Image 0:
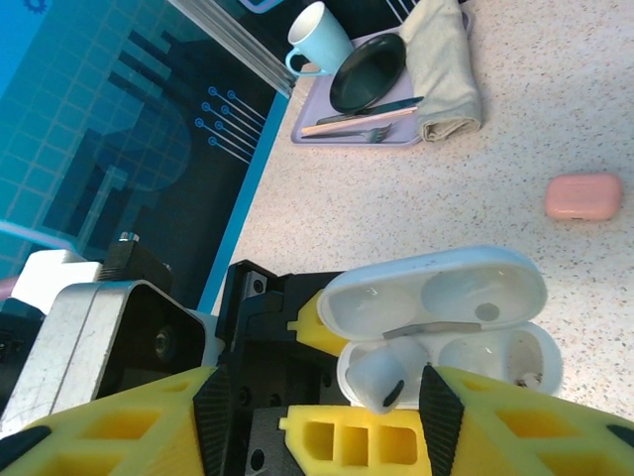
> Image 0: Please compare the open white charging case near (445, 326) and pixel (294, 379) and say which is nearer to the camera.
open white charging case near (445, 326)
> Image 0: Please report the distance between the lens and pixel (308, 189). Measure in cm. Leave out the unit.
66.2
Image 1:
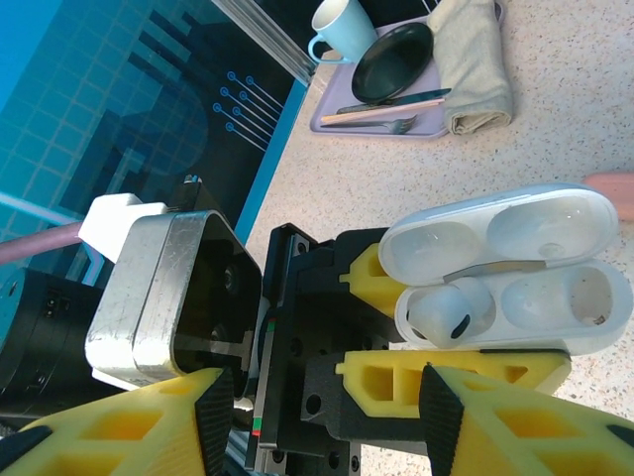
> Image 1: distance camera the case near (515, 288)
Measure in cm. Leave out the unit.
10.6
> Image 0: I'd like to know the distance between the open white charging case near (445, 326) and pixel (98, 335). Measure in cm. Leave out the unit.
8.7
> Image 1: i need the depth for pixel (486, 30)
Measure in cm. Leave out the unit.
49.8
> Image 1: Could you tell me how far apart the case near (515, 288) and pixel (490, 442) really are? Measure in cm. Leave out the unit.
5.9
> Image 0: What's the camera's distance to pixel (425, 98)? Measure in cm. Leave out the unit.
52.9
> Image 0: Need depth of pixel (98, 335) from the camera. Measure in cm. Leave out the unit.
8.9
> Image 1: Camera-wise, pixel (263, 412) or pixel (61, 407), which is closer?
pixel (263, 412)
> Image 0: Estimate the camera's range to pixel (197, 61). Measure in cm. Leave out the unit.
76.3
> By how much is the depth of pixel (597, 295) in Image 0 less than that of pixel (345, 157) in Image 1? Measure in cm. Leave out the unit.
31.3
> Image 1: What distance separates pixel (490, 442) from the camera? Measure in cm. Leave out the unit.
5.7
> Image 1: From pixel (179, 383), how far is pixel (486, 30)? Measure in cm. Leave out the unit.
57.2
